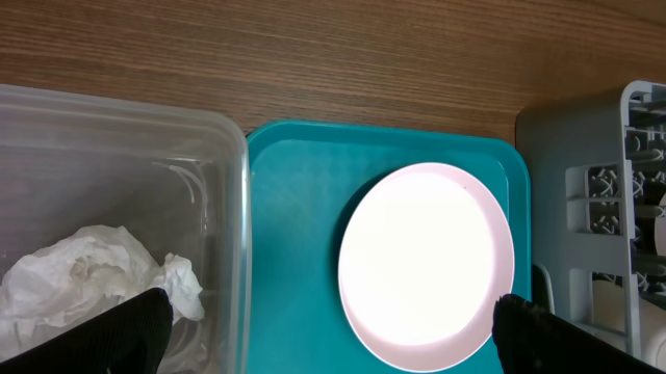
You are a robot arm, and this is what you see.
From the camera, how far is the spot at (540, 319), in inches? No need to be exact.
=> Looks like 3 in.
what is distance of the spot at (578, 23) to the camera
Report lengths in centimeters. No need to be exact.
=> Roughly 42 cm from the viewpoint.
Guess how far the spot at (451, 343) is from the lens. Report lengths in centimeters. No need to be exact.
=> The spot at (451, 343) sits about 32 cm away.
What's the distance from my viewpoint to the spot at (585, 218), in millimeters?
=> 312 mm.
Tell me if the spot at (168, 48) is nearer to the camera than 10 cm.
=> No
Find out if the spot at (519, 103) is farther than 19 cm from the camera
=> Yes
